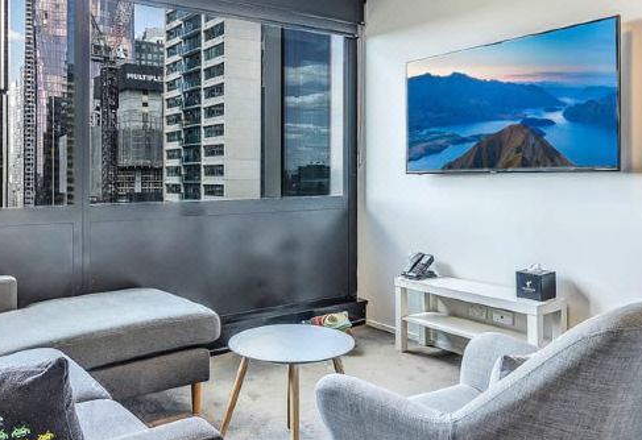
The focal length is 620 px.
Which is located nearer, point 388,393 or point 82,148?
point 388,393

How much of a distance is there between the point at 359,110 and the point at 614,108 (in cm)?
187

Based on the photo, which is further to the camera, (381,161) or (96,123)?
(381,161)

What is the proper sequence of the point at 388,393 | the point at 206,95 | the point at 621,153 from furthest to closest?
the point at 206,95 → the point at 621,153 → the point at 388,393

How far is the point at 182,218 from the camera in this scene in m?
3.76

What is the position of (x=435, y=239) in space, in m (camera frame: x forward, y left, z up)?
(4.07, -0.71, -0.12)

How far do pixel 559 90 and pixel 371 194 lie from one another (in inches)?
62.2

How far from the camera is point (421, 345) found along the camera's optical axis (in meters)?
4.06

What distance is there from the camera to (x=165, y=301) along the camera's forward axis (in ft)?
9.94

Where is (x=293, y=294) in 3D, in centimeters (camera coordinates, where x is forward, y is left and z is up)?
(432, 21, -52)

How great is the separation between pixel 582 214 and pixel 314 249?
5.75 feet

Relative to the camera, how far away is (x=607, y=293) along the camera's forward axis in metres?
3.27

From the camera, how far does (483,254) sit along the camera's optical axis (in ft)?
12.5

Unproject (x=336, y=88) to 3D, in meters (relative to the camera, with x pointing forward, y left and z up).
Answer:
(4.61, -0.10, 0.96)

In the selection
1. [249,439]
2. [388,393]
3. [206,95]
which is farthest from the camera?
[206,95]

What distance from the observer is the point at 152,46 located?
3730 mm

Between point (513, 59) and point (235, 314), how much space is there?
222 cm

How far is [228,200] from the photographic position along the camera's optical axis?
13.1ft

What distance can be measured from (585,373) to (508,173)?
252 centimetres

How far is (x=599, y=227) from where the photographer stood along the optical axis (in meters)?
3.28

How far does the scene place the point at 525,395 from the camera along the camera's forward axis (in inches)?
50.1

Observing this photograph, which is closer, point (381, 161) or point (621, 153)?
point (621, 153)

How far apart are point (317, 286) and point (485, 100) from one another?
5.55 ft
